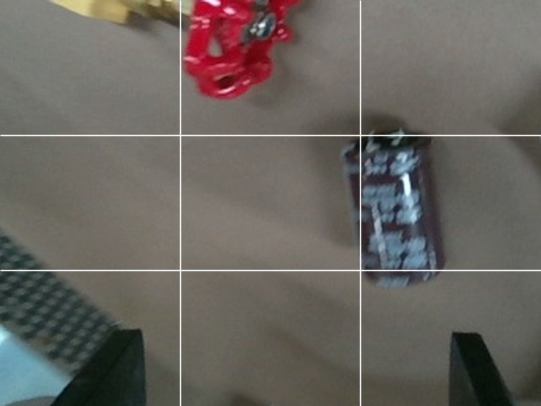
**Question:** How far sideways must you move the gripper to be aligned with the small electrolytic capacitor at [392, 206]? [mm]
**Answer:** 29 millimetres to the right

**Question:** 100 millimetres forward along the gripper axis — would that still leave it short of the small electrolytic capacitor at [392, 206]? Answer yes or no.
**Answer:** No

